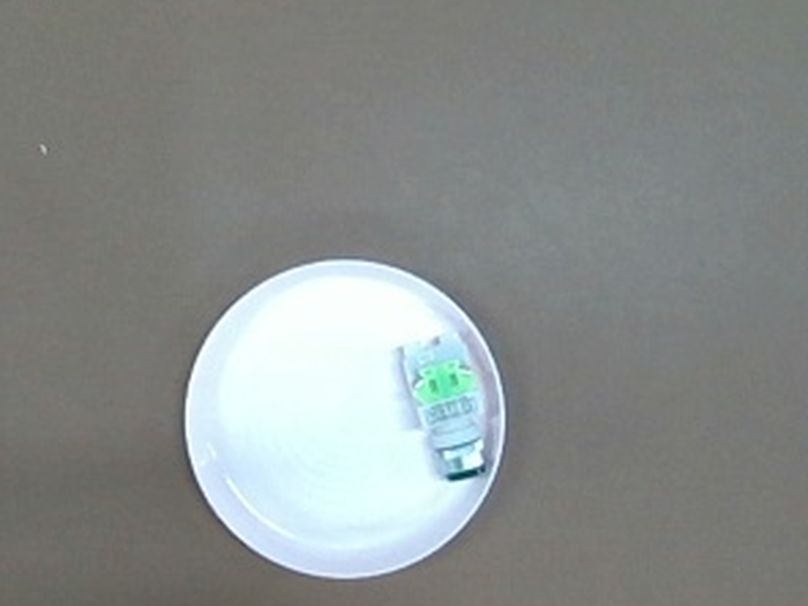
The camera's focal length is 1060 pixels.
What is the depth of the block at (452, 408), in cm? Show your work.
True size ≈ 8.1 cm
Opposite edges: (430, 341), (475, 476)
Size in pixels = √((475 − 430)² + (476 − 341)²) = 142 px
Depth = focal length × true size ÷ size in pixels = 1060 × 8.1 ÷ 142 = 60.5 cm
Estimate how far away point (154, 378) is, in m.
0.622
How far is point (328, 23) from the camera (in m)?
0.598
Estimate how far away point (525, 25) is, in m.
0.597
